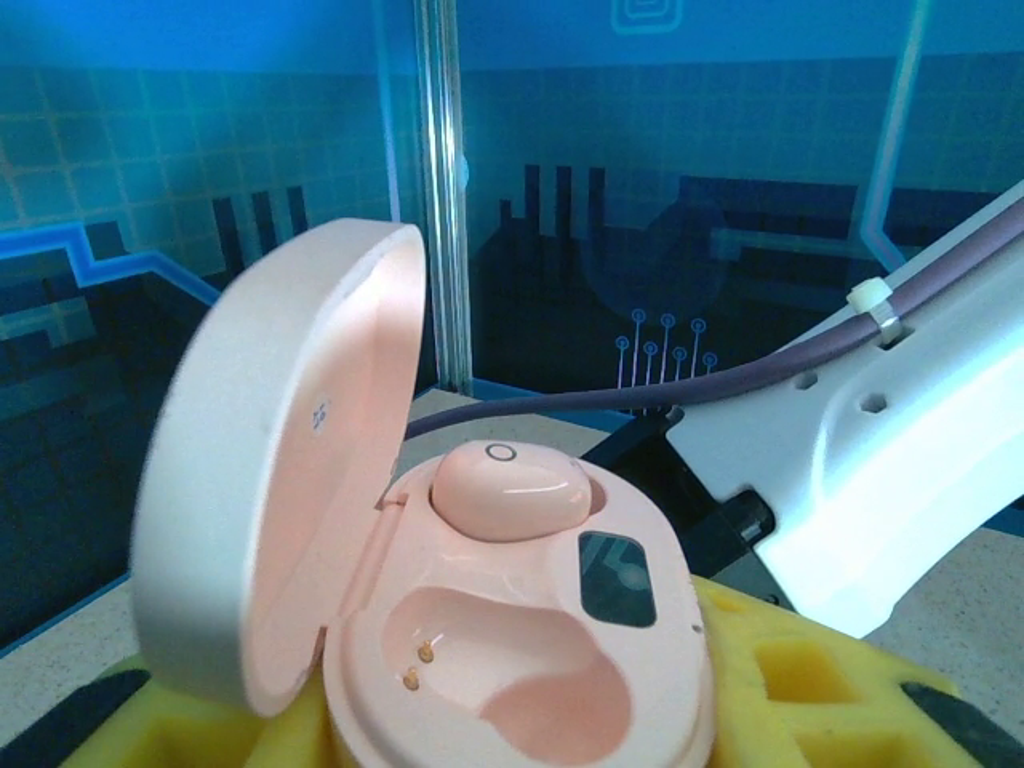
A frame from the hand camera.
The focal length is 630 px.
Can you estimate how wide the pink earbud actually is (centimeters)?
2.1

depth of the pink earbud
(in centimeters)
7.7

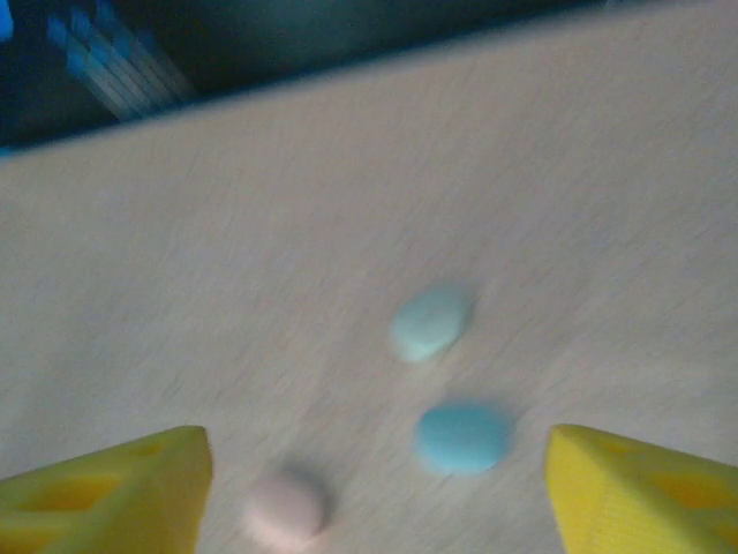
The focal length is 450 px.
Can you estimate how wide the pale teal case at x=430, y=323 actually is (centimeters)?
4.3

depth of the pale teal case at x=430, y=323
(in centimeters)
32.5

